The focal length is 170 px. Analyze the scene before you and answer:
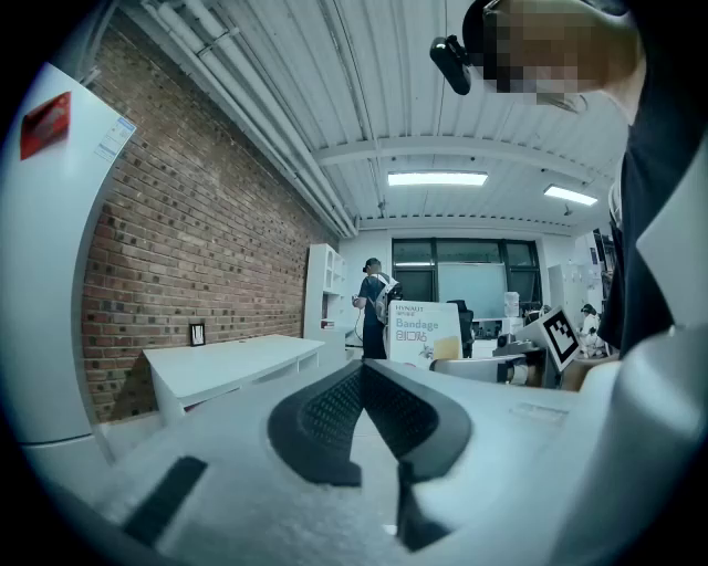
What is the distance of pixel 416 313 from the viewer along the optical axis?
0.192 metres

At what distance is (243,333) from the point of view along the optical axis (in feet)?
4.120

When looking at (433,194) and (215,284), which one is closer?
(215,284)

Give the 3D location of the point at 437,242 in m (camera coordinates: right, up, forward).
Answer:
(1.791, 0.819, 3.593)

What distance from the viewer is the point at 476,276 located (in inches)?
129.40

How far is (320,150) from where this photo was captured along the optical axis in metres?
1.776

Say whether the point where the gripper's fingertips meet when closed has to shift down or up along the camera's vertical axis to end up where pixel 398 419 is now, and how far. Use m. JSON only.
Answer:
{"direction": "down", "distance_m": 0.018}

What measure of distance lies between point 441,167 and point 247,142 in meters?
2.394

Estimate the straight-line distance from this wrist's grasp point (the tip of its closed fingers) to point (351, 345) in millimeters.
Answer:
2019

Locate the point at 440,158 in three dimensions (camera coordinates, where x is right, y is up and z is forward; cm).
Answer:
(107.3, 158.7, 179.9)

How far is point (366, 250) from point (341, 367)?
346.8 cm

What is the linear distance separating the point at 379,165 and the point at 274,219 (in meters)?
1.460

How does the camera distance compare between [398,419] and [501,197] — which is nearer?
[398,419]

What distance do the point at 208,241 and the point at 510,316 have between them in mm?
4494

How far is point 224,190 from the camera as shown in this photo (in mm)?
1021

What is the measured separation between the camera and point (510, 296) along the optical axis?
2593mm

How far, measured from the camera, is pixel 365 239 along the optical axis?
355.6 cm

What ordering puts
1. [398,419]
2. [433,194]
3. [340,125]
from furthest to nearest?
1. [433,194]
2. [340,125]
3. [398,419]

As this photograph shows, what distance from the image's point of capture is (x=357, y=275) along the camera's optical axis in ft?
11.202

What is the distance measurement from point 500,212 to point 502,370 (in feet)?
13.725

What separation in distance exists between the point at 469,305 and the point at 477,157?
2828 millimetres

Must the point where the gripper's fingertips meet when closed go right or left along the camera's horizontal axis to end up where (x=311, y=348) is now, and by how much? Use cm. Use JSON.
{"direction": "left", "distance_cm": 39.4}

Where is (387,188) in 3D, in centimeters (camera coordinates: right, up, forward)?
(46.6, 149.7, 255.9)

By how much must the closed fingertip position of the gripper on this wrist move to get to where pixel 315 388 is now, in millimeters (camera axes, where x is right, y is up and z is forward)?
(-29, 0, -40)

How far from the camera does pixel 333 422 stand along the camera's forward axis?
0.068m

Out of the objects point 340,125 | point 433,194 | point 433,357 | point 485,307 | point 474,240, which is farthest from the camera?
point 474,240

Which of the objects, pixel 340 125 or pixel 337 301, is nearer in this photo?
pixel 340 125
